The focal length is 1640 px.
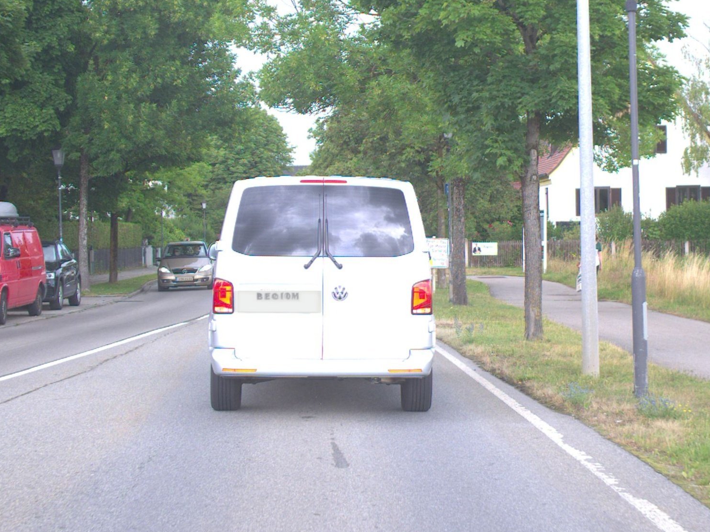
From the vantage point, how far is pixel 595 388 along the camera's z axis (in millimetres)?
15424

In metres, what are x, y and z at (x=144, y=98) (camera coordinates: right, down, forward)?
(-5.75, -4.55, 44.96)

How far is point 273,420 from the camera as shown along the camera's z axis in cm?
1314

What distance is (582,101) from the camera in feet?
66.9

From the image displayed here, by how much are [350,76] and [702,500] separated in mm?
22850

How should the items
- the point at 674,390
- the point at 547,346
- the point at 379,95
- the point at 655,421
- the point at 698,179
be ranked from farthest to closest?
1. the point at 698,179
2. the point at 379,95
3. the point at 547,346
4. the point at 674,390
5. the point at 655,421

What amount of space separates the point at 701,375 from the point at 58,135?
3296cm

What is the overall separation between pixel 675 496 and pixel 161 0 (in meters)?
36.7

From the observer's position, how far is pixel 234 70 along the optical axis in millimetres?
47888

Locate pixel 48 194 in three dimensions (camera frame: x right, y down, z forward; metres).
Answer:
(-11.11, -2.57, 59.68)

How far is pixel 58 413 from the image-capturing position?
13675 mm

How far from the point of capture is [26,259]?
1246 inches

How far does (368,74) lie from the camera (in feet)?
103

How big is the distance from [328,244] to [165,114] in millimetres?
32998

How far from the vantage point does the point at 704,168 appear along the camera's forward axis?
6882cm

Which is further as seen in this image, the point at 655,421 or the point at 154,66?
the point at 154,66

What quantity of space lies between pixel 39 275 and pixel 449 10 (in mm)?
14740

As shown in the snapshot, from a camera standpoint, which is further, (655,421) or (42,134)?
(42,134)

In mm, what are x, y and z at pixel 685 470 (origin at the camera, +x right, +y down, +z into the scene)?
(2155, 1325, 10698)

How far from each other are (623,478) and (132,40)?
3691cm

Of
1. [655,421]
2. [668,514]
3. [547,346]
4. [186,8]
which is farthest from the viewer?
[186,8]

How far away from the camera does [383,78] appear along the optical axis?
111 ft

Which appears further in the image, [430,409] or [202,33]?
[202,33]
